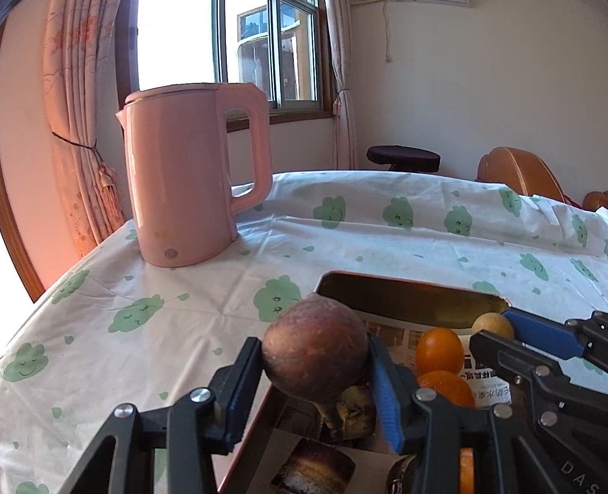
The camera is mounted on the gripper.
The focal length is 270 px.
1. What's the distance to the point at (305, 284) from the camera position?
Approx. 0.260 metres
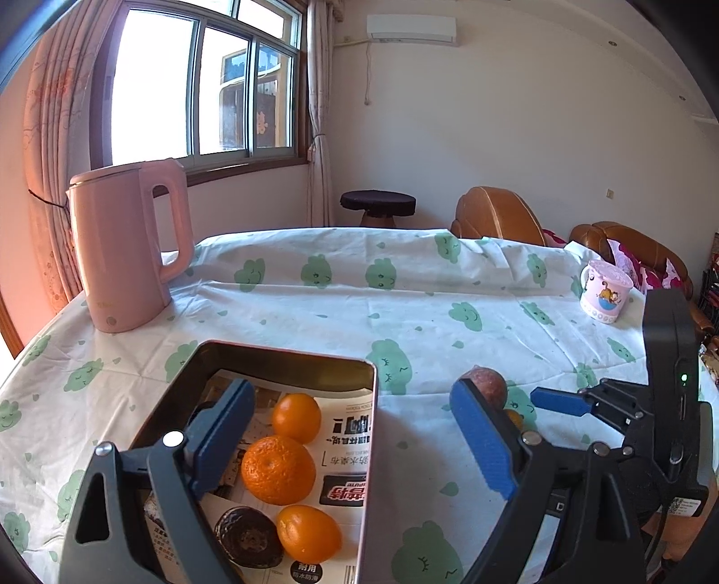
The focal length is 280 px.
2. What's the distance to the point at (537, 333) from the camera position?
Approx. 0.302 metres
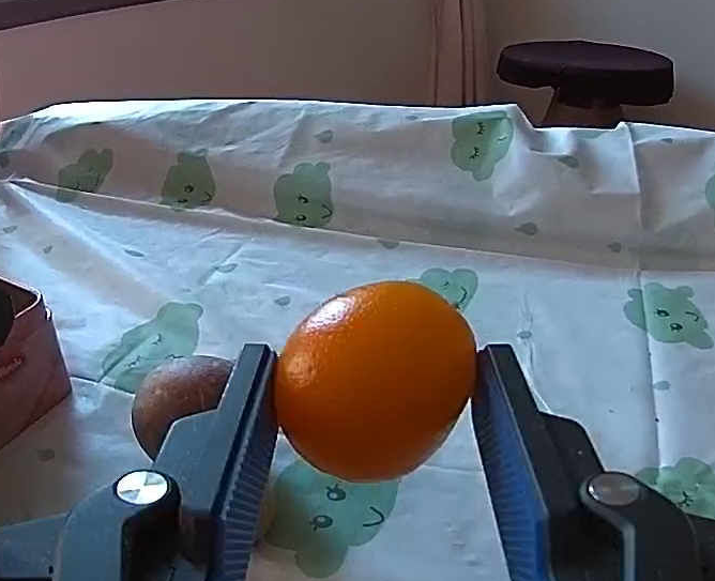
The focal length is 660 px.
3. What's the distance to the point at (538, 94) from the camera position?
Approx. 2.226 metres
